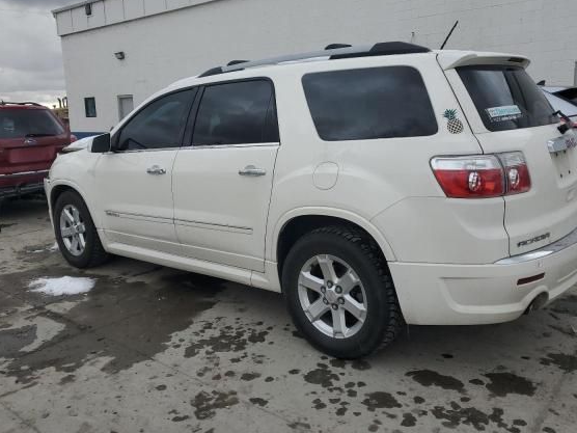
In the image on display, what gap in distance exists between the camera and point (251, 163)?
3412 millimetres

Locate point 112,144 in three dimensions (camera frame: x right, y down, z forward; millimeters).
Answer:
(-1521, -620, 4541)

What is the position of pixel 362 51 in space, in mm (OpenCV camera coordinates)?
(451, -1002, 3162)

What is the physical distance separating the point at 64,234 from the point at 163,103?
1.93 m

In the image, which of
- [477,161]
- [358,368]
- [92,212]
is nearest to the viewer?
[477,161]

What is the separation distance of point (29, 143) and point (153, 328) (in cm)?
512

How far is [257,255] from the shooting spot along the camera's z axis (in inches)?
138

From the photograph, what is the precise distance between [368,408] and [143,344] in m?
1.62

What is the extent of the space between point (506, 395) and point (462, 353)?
496 mm

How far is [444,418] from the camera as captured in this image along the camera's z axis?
2.59 meters

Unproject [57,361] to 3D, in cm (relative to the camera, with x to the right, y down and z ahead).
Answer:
(-145, 91, 332)

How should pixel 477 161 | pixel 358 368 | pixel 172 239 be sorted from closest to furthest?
pixel 477 161, pixel 358 368, pixel 172 239

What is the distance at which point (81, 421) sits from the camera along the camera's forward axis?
268cm

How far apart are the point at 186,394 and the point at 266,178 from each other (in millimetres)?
1358

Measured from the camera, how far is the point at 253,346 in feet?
11.3

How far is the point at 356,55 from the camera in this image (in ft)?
10.4

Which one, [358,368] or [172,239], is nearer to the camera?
[358,368]

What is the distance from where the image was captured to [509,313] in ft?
8.84

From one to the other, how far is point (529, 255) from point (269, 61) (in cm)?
216

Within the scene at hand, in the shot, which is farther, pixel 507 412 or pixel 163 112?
pixel 163 112

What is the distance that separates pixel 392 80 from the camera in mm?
2929

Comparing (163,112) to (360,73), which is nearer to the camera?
(360,73)

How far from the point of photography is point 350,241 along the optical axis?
2952mm
